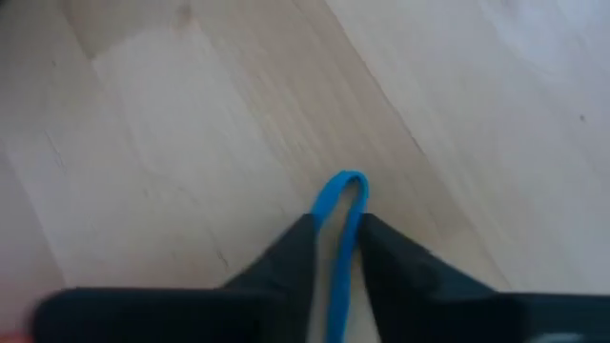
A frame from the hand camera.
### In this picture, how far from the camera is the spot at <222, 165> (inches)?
4 inches.

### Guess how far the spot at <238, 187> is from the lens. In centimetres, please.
11 centimetres.

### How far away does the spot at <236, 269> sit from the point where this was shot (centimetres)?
10 centimetres.

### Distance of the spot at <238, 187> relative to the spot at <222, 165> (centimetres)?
1 centimetre.

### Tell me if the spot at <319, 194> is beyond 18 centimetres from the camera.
No.

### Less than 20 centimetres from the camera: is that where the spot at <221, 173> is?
Yes.

